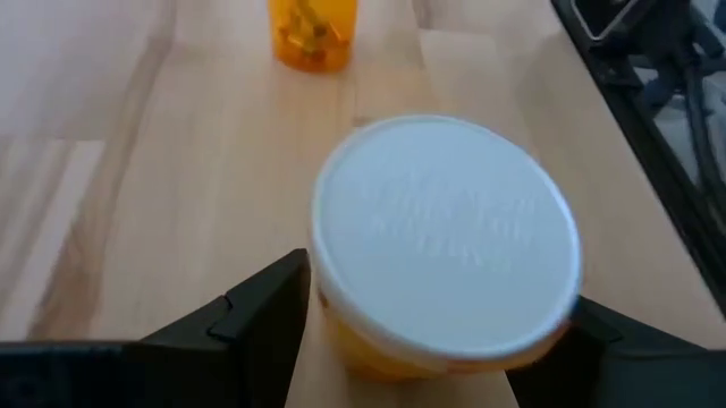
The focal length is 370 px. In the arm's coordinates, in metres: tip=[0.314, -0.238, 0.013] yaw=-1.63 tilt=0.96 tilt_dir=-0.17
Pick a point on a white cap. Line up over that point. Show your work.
White cap: at (447, 241)
Going straight down, the gripper lands at: (399, 271)
Gap right in the image ≈ -0.003 m
Gap up in the image ≈ -0.015 m, ignoring height (the point only appears above the landing spot because of the viewpoint)
Image right, in the arm's axes = (cos(yaw), sin(yaw)) = (cos(-1.63), sin(-1.63)) = (-0.059, -0.998)
Image up, in the arm's axes = (-sin(yaw), cos(yaw)) = (0.998, -0.059)
Move = gap right × image right + gap up × image up = -0.003 × (-0.059, -0.998) + (-0.015) × (0.998, -0.059) = (-0.015, 0.004) m
New position = tip + move = (0.314, -0.238) + (-0.015, 0.004) = (0.299, -0.234) m
Distance to move = √((-0.015)² + 0.004²) = 0.016 m
Lined up before the move (within 0.02 m)? 0.016 < 0.02, so yes
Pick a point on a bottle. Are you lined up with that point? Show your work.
Bottle: at (311, 23)
Going straight down, the gripper lands at: (399, 271)
Gap right in the image ≈ -0.036 m
Gap up in the image ≈ 0.109 m
Image right, in the arm's axes = (cos(yaw), sin(yaw)) = (cos(-1.63), sin(-1.63)) = (-0.059, -0.998)
Image up, in the arm's axes = (-sin(yaw), cos(yaw)) = (0.998, -0.059)
Move = gap right × image right + gap up × image up = -0.036 × (-0.059, -0.998) + 0.109 × (0.998, -0.059) = (0.111, 0.029) m
New position = tip + move = (0.314, -0.238) + (0.111, 0.029) = (0.425, -0.209) m
Distance to move = √(0.111² + 0.029²) = 0.115 m
Lined up (within 0.02 m)? 0.115 ≥ 0.02, so no
